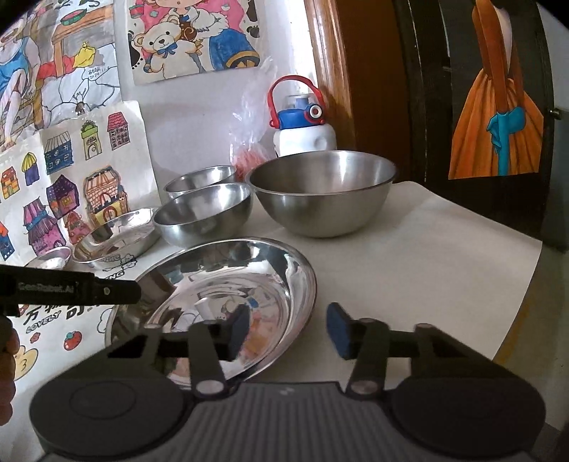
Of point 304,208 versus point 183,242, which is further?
point 183,242

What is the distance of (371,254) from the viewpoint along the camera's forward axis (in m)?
0.25

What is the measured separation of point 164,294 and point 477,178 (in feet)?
2.89

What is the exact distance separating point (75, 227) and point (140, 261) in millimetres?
200

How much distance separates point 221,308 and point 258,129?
1.048 feet

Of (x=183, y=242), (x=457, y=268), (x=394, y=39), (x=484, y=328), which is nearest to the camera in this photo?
(x=484, y=328)

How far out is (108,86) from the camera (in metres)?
0.31

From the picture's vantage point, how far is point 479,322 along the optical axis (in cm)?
15.2

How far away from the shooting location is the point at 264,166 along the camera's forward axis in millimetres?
329

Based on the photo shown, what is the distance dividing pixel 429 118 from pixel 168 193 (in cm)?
62.8

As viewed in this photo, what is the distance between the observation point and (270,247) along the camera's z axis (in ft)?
0.69

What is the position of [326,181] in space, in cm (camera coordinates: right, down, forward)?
(5.2, -8.9, 34.8)

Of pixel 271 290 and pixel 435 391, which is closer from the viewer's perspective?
pixel 435 391

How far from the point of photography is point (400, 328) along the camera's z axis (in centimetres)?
16.5

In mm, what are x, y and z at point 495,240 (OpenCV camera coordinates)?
(234, -7, 230)

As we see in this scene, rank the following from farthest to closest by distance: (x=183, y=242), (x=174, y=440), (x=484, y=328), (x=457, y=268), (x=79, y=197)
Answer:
1. (x=79, y=197)
2. (x=183, y=242)
3. (x=457, y=268)
4. (x=484, y=328)
5. (x=174, y=440)

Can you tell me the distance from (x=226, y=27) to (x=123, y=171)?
1.132ft

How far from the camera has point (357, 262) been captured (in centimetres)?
24.0

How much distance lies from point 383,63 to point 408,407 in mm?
621

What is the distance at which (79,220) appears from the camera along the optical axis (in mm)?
357

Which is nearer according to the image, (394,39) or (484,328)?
(484,328)

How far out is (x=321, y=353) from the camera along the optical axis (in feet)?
0.53

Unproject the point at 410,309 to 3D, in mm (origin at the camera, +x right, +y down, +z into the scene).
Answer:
(92, 47, 179)
